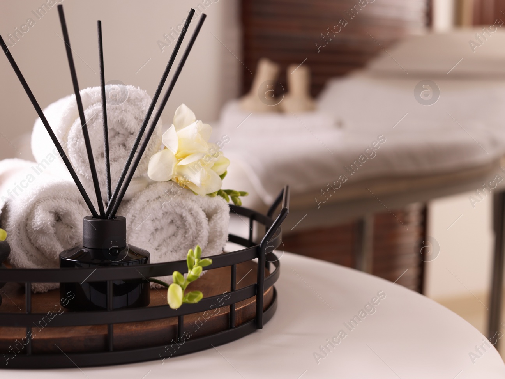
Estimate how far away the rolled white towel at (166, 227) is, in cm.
124.0
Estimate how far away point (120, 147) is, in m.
1.24
